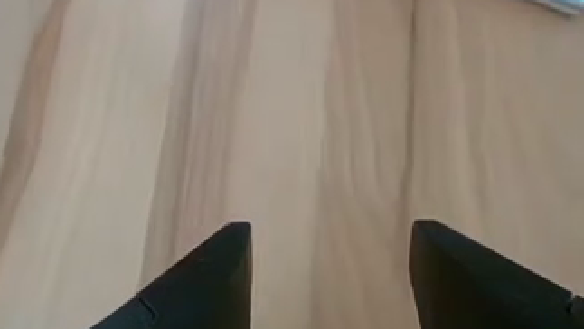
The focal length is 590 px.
[request] Distance, pixel (270, 310) to pixel (136, 288)? Use cm. Digits only.
[reply] 3.5
[request] Give me the direct distance from pixel (443, 80) to pixel (58, 315). Use cm. Digits only.
[reply] 12.5
[request] From the camera, how far is pixel (270, 310)? Use cm. Digits only.
[reply] 15.1
